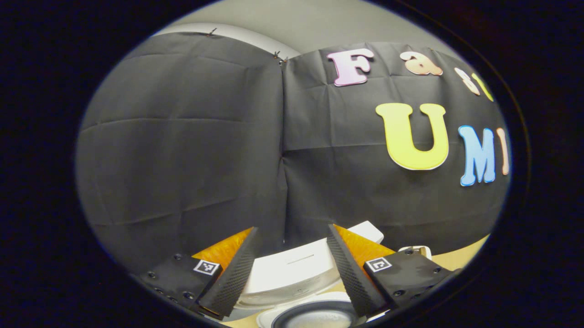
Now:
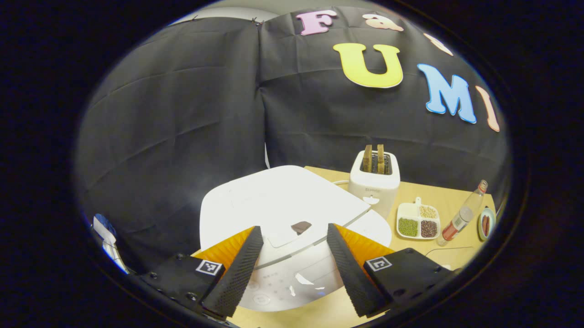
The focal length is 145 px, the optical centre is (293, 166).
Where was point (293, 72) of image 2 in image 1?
[325, 144]
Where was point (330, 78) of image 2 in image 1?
[370, 156]
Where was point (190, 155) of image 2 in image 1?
[197, 235]
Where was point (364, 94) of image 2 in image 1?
[406, 177]
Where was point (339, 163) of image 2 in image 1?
hidden
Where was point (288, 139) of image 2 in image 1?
[312, 223]
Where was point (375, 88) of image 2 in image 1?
[419, 171]
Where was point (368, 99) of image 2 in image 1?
[410, 184]
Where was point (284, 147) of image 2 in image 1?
[307, 234]
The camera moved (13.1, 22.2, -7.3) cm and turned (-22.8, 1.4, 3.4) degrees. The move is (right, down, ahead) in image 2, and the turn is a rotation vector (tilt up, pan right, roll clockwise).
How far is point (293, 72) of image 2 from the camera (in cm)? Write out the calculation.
In image 1: (325, 144)
Lens distortion: too large to triangulate
Estimated depth ~ 67.6 cm
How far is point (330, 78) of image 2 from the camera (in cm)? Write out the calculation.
In image 1: (370, 156)
Lens distortion: too large to triangulate
Estimated depth ~ 59.2 cm
